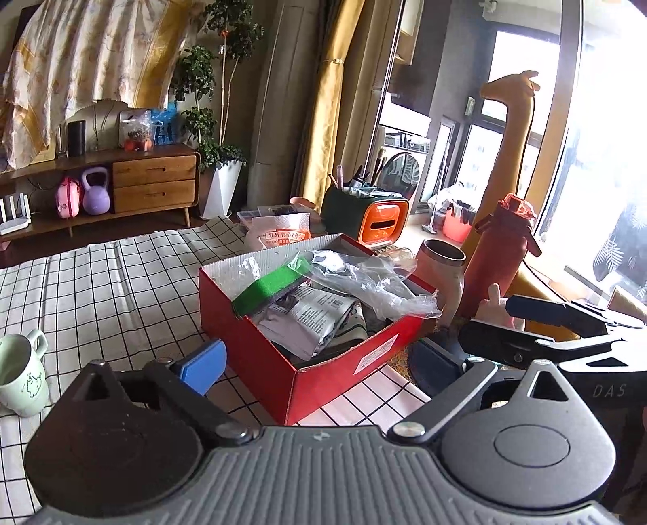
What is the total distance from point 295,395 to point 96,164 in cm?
158.6

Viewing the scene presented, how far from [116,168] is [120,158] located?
0.061 metres

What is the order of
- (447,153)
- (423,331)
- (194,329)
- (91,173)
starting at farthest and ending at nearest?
(447,153)
(91,173)
(423,331)
(194,329)

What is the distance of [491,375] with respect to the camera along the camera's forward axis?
0.075 meters

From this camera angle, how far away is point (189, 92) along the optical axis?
1.382 m

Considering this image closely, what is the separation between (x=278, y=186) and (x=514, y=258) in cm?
156.8

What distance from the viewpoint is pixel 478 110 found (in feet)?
7.518

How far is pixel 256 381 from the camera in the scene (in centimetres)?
31.1

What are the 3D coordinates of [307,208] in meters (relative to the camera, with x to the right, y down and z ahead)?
(-0.030, -0.135, 0.690)

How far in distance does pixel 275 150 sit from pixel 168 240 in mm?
1288

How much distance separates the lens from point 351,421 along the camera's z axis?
320mm

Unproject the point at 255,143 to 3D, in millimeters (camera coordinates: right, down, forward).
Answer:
(-401, -763, 1735)

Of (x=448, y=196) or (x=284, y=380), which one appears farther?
(x=448, y=196)

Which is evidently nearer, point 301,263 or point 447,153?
point 301,263

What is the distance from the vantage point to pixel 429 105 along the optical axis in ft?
6.658

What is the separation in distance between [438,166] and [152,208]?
2.360 meters

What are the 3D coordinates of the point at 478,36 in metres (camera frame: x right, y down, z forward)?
(1.451, -2.125, 1.886)

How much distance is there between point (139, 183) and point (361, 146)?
1.277m

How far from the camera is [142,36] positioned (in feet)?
3.494

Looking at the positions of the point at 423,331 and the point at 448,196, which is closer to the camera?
the point at 423,331

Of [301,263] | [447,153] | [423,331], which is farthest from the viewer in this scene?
[447,153]

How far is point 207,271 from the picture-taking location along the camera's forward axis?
1.207 feet

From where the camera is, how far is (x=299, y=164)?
1729mm
